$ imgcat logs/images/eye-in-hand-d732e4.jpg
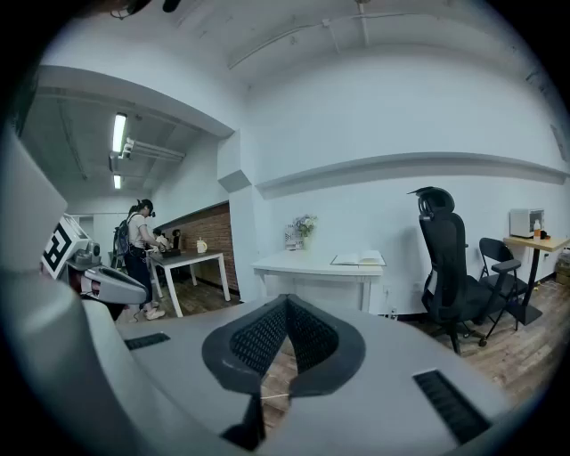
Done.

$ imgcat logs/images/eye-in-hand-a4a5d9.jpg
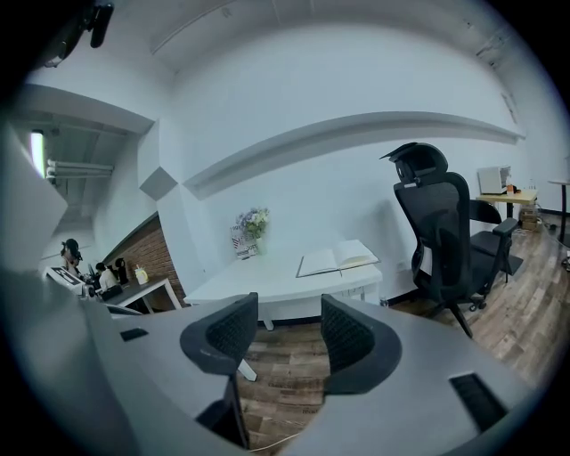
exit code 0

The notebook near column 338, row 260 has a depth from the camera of 0.5m.
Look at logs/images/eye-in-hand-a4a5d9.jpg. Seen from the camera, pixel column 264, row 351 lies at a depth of 0.9m.
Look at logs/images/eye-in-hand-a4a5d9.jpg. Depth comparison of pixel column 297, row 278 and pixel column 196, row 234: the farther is pixel column 196, row 234.
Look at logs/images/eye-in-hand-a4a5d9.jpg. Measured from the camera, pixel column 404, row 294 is 0.9m away.
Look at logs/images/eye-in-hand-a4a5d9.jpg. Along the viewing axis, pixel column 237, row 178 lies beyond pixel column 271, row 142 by 0.2m.
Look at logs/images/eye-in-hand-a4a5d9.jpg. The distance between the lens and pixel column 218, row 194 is 1.0m.
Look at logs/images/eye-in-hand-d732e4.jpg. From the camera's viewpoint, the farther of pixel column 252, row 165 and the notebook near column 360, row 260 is pixel column 252, row 165.
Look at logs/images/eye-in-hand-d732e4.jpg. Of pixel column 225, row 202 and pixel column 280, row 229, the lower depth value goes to pixel column 280, row 229.
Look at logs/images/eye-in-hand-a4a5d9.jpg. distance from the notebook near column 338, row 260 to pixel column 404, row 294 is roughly 1.0m
